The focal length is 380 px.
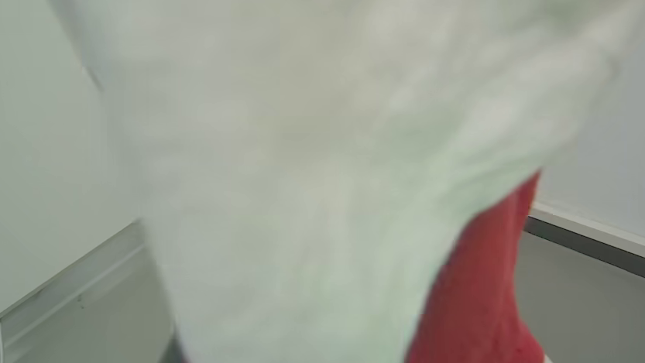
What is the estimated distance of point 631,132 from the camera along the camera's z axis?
0.526 meters

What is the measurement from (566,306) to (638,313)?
84 millimetres

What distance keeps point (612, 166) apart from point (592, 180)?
0.040m

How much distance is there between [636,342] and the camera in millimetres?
512

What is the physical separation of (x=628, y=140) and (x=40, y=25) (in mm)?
819

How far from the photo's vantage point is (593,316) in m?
0.552

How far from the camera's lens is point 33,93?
1.594ft

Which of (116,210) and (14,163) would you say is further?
(116,210)

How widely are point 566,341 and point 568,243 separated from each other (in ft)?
0.575

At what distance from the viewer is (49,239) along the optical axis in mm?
539

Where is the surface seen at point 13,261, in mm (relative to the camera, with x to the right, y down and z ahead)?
(-459, 119, 502)

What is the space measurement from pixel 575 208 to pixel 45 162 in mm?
837

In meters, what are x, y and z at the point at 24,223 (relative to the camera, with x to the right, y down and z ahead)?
(-0.444, 0.063, 0.505)

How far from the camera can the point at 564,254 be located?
63.5cm

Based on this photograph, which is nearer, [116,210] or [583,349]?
[583,349]

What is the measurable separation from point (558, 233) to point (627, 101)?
0.817ft

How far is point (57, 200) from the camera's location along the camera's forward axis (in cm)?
54.0

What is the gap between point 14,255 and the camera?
0.500 metres

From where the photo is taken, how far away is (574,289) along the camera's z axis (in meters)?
0.588

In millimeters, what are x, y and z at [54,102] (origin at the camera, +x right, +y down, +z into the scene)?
(-399, -118, 510)
